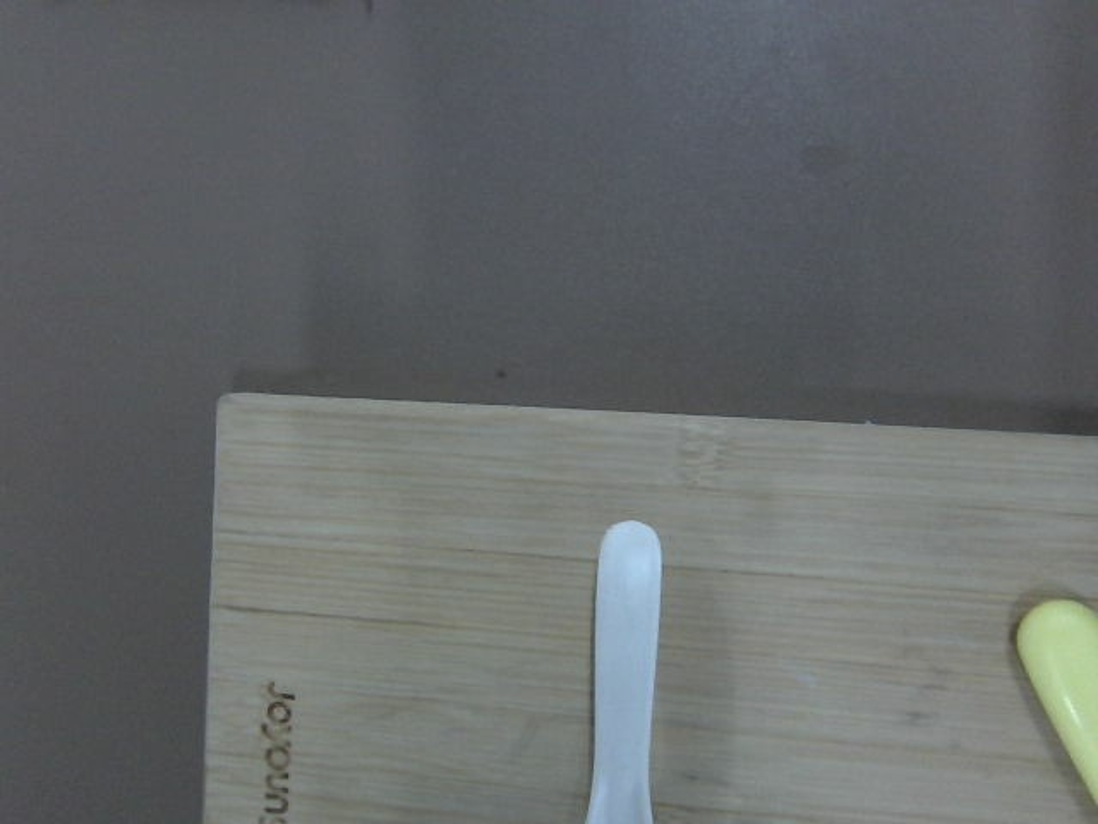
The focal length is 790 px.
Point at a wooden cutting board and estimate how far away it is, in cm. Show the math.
Location: (405, 548)
Edges: (211, 609), (1021, 609)
Apparent span = 1021 − 211 = 810 px
Physical span ≈ 22.8 cm
Distance from the camera = focal length × physical span ÷ apparent span = 790 × 22.8 ÷ 810 = 22.2 cm
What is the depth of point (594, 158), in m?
0.236
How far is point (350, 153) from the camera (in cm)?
24.5
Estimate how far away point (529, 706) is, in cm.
22.6
